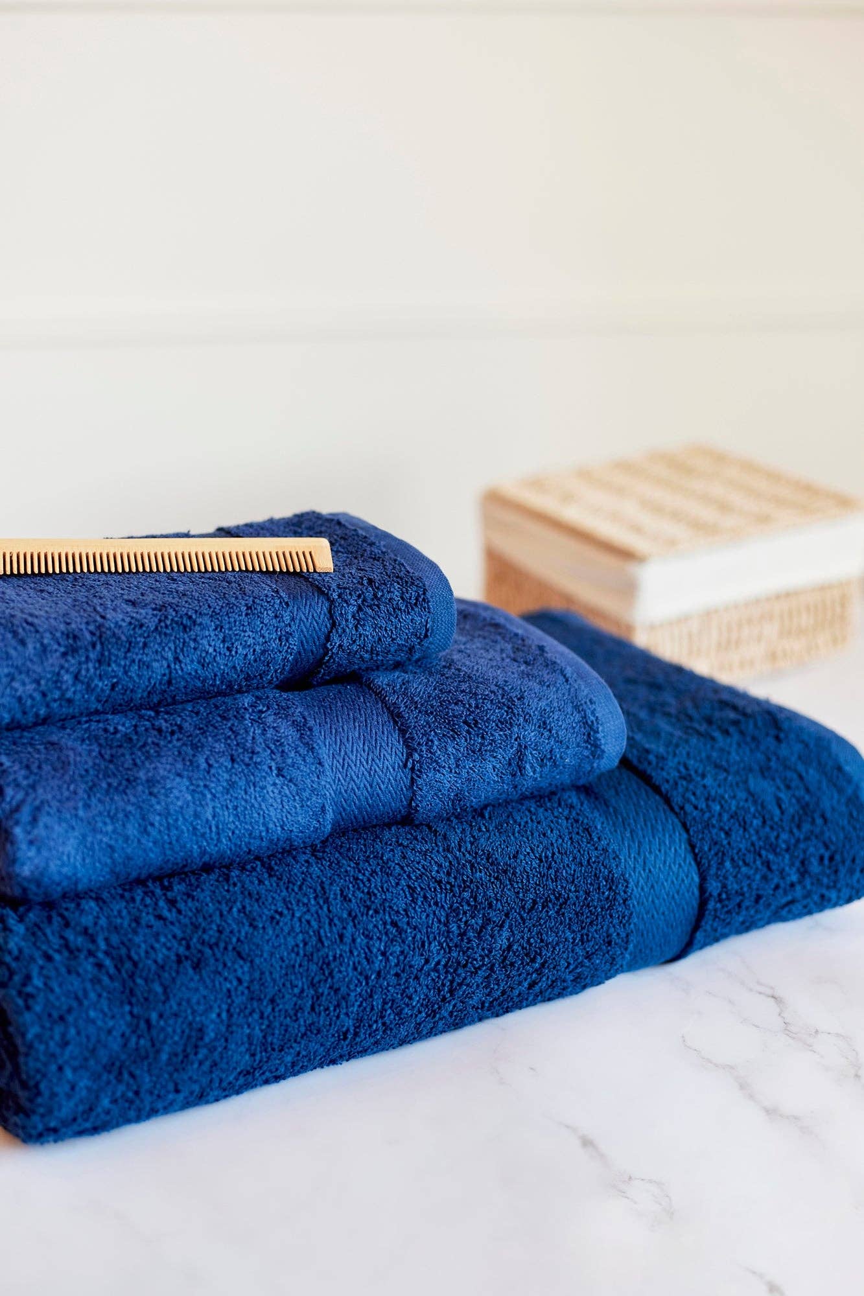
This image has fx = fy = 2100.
Operator: Give the depth of the woven wicker basket relative to the camera. Reply in plain English.
Robot: I'd estimate 112.6 cm.
Operator: Tell me how long the woven wicker basket is, end to end. Reply in plain English.
Robot: I'd say 21.0 cm.
